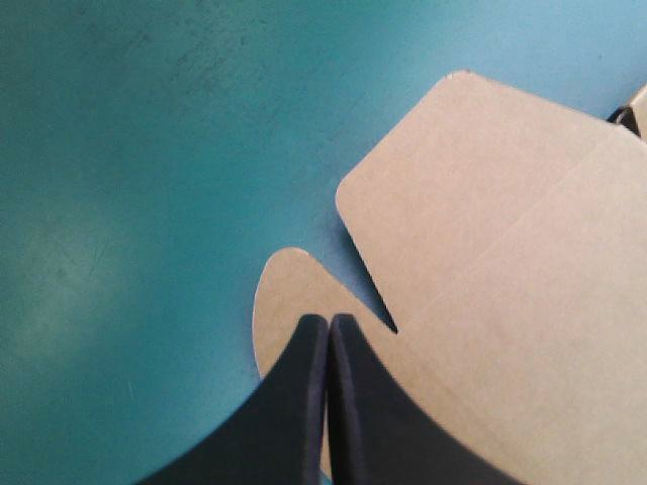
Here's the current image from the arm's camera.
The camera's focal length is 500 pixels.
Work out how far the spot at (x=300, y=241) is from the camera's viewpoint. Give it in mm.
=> Approx. 375 mm
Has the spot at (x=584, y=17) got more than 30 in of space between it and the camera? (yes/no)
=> No
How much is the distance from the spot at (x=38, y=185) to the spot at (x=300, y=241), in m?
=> Approx. 0.215 m
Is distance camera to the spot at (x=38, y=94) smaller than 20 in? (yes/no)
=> Yes
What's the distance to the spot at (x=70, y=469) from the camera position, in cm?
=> Approx. 33.3 cm
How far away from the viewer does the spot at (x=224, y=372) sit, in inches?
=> Approx. 13.7 in
